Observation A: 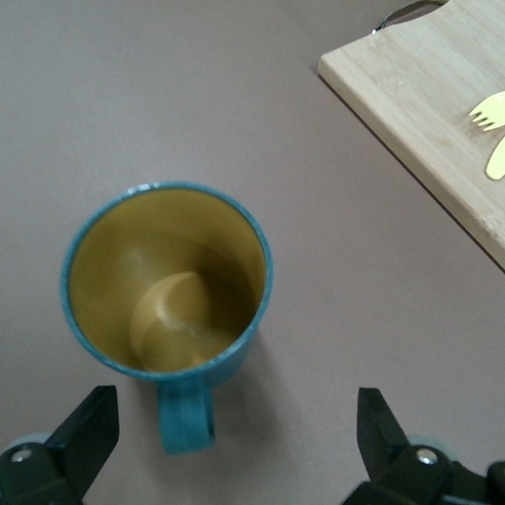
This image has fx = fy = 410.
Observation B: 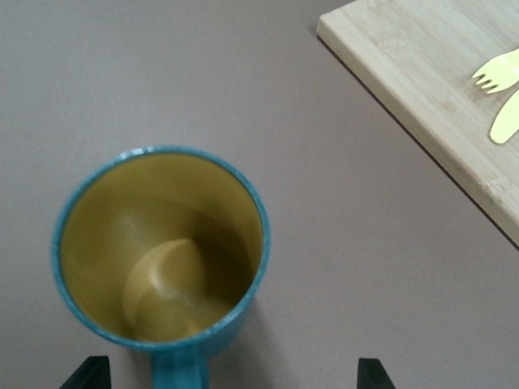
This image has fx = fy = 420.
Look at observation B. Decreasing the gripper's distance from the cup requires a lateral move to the left.
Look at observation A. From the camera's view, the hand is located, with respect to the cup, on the right.
